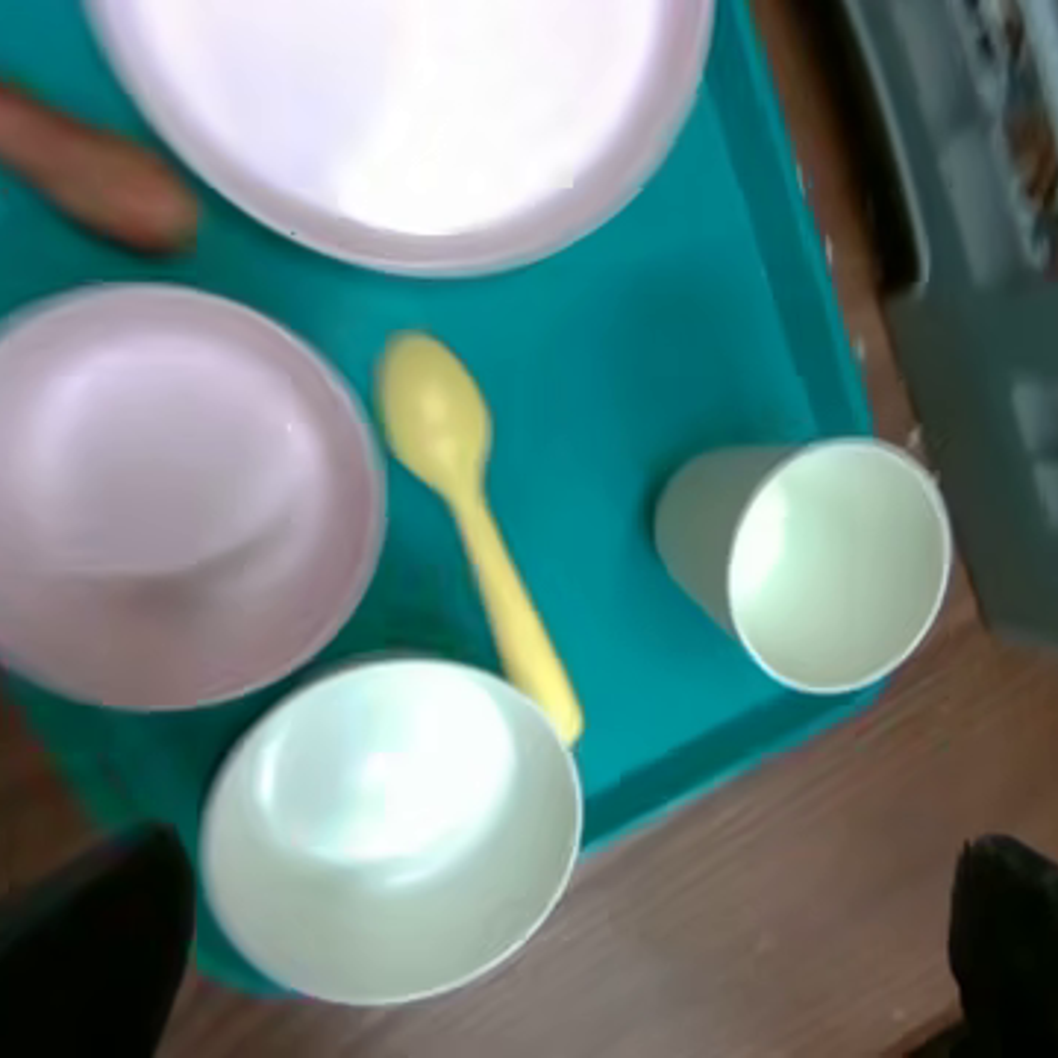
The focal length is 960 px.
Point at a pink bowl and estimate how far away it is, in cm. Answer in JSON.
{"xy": [151, 483], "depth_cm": 29.9}
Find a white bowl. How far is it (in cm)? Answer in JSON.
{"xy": [392, 824], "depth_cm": 33.2}
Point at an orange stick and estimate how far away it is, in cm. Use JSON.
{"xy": [4, 119], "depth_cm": 25.5}
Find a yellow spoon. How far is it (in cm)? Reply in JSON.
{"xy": [471, 515], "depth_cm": 33.2}
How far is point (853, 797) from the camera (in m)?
0.414
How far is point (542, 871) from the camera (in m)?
0.324
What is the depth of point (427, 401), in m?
0.313
